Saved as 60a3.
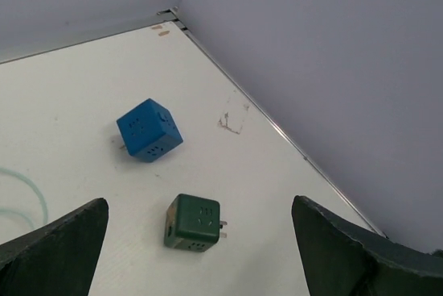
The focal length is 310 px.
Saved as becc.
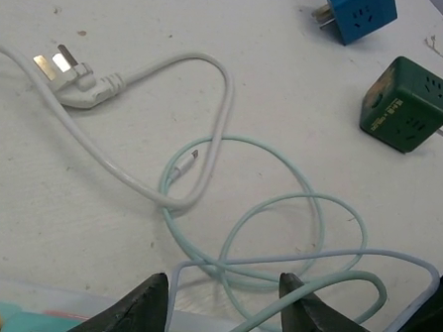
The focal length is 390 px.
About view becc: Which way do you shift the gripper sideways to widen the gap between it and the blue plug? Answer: Left.
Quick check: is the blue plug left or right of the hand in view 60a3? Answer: Left.
